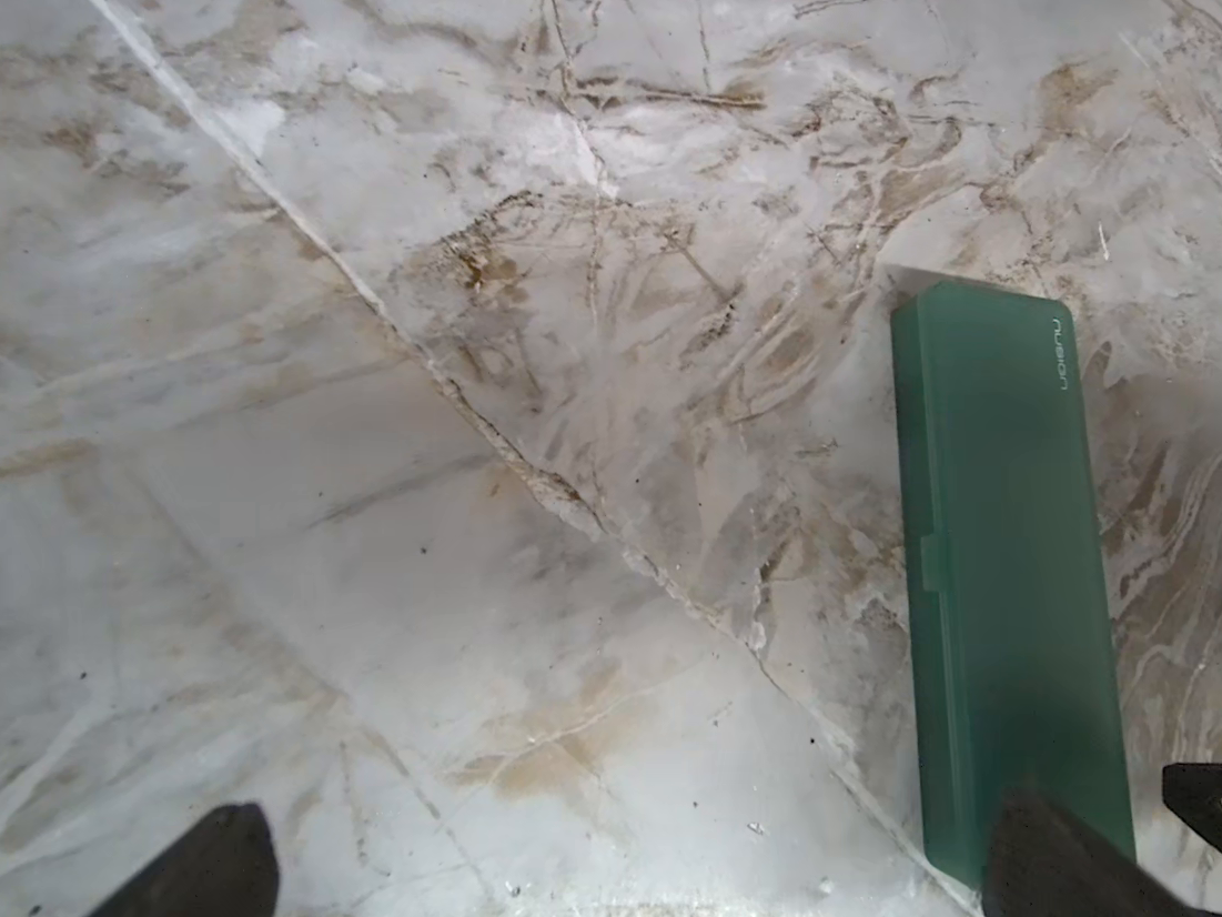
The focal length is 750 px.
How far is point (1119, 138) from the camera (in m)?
0.361
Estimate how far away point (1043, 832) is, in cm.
8.4
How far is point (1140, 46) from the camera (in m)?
0.380
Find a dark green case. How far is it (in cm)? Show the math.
Location: (1005, 564)
Edges: (908, 590), (1102, 569)
Size in pixels = √((1102 − 908)² + (590 − 569)²) = 195 px
Physical size ≈ 7.2 cm
Distance from the camera = focal length × physical size ÷ size in pixels = 750 × 7.2 ÷ 195 = 27.7 cm
